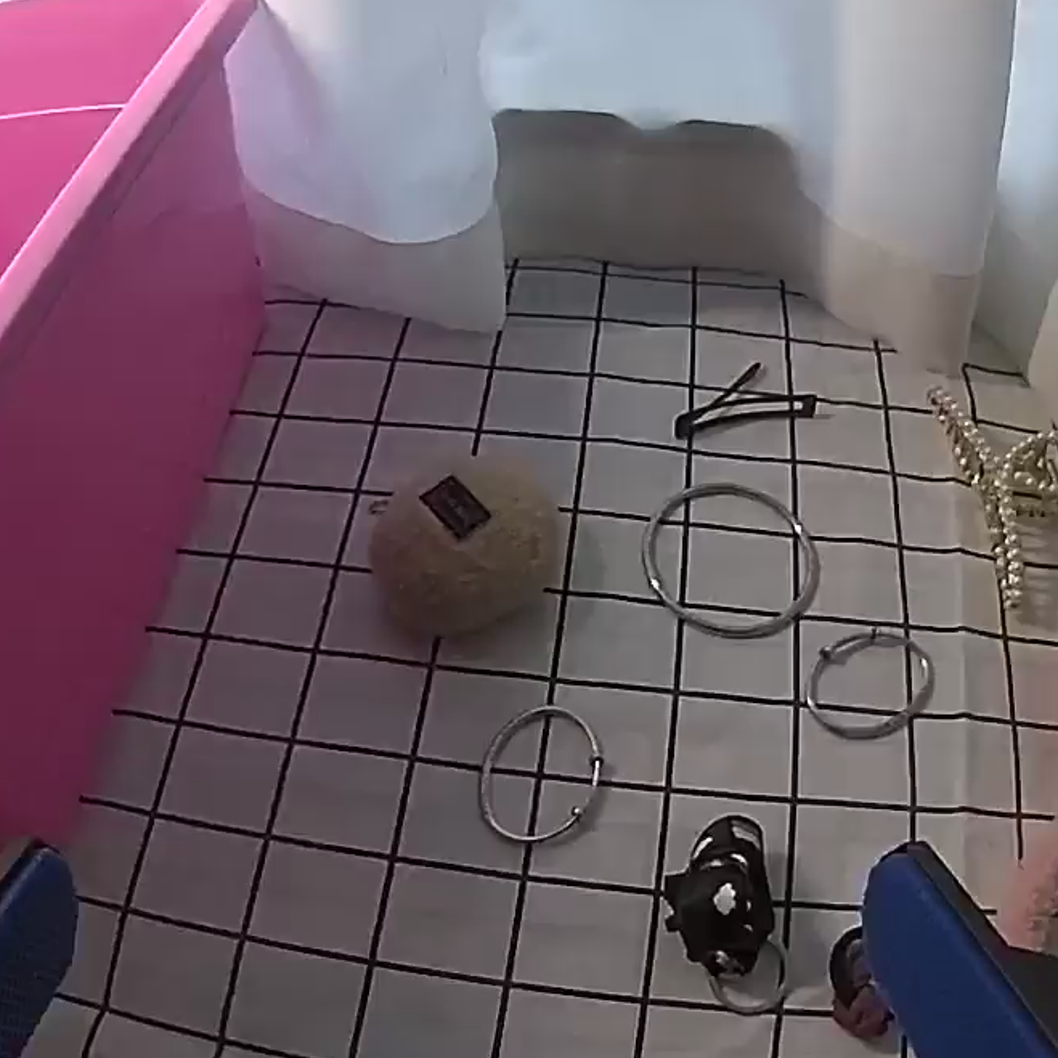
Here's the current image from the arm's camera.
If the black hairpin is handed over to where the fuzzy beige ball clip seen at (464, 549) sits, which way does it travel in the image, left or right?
left
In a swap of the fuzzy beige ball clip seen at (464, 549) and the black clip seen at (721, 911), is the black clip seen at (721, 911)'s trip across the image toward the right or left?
left
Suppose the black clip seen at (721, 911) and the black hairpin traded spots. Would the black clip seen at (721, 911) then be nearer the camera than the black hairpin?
no
